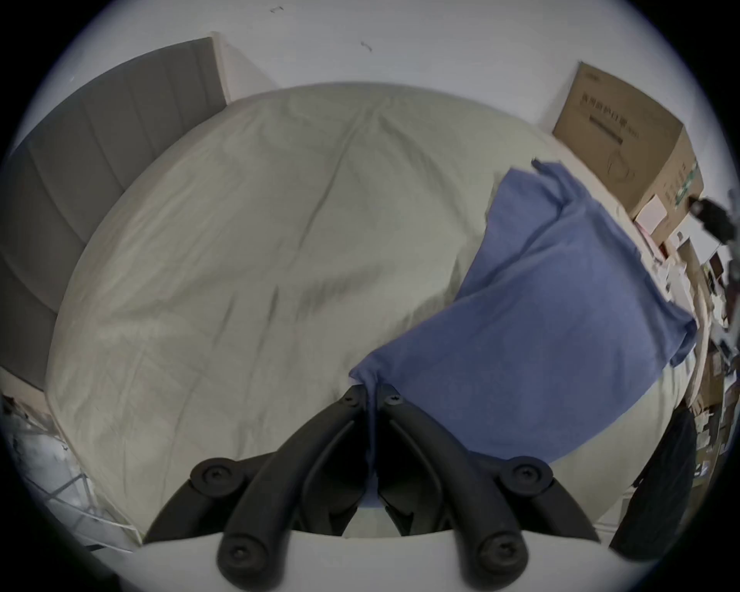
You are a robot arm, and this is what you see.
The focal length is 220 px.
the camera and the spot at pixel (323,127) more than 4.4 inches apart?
yes
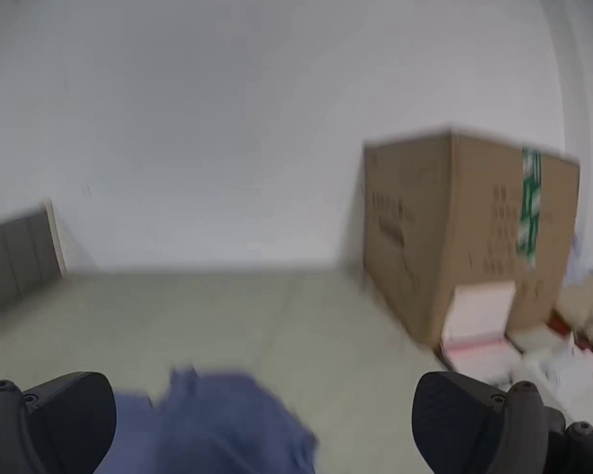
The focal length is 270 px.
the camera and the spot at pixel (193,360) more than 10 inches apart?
yes
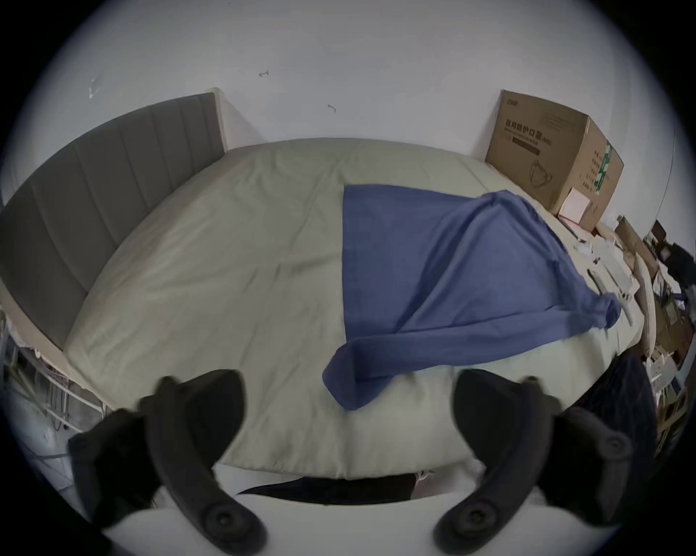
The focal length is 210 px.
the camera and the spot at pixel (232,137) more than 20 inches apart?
yes
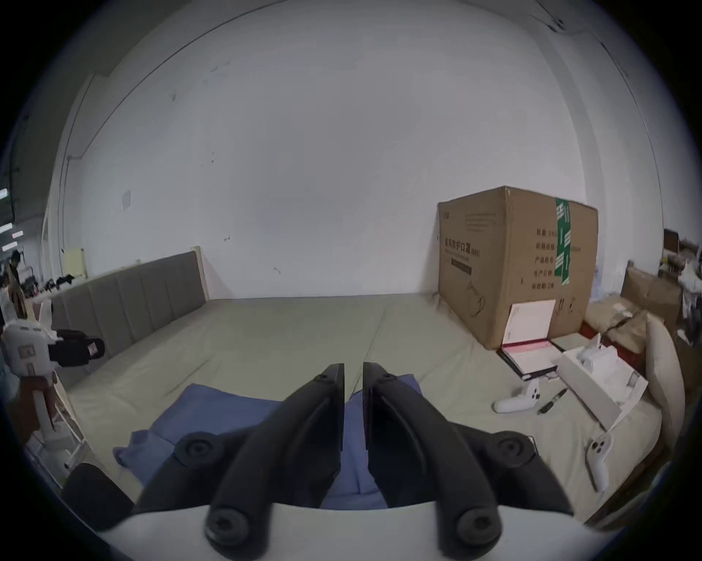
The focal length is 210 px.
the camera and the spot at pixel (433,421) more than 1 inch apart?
yes
